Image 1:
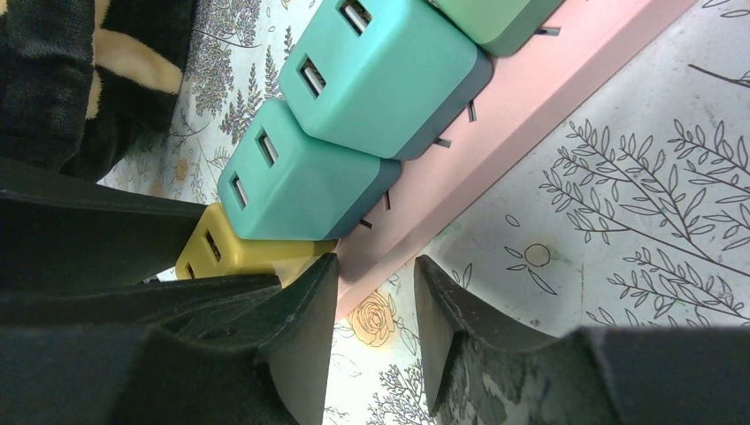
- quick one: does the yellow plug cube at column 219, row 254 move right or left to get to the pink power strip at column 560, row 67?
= right
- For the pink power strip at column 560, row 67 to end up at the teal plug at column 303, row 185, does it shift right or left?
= left
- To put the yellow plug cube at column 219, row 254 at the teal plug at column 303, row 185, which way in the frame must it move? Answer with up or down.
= up
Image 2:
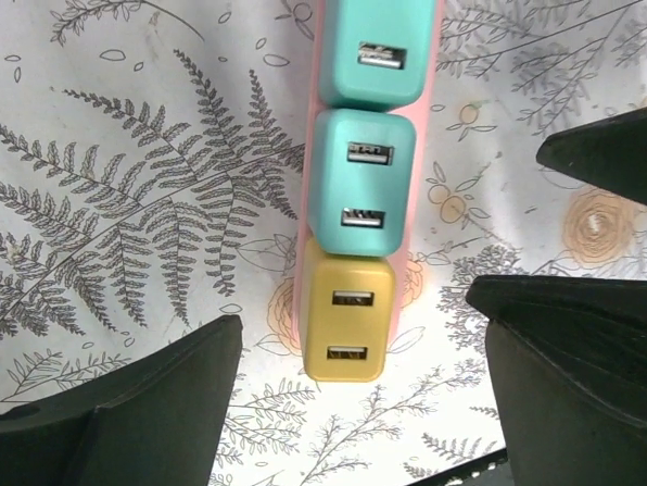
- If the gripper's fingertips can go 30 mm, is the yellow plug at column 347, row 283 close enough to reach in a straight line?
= Yep
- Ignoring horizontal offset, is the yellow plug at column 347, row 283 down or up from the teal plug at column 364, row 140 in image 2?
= down
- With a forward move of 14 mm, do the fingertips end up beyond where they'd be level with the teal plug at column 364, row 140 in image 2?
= Nope
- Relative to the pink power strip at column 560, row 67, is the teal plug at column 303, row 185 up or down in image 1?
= down
